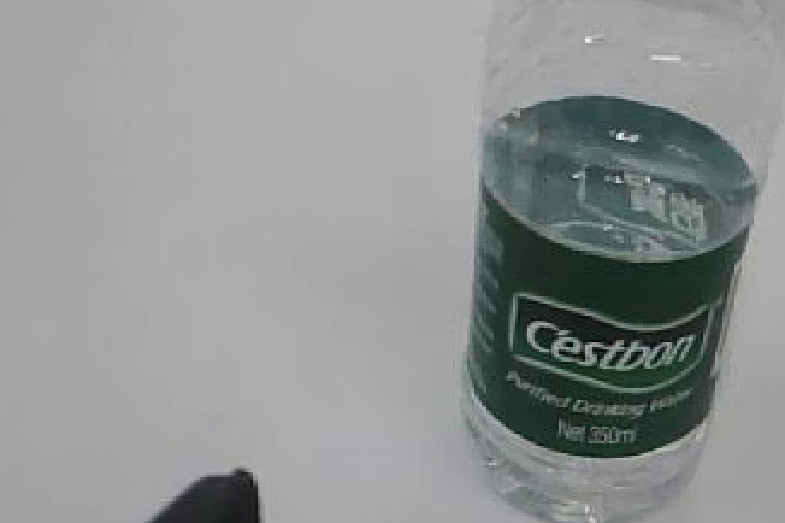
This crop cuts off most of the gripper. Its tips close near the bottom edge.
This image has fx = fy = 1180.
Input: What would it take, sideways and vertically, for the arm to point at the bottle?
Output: 1.9 centimeters to the right, 1.8 centimeters up
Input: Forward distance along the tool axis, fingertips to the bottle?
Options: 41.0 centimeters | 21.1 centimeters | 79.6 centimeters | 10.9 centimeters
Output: 10.9 centimeters
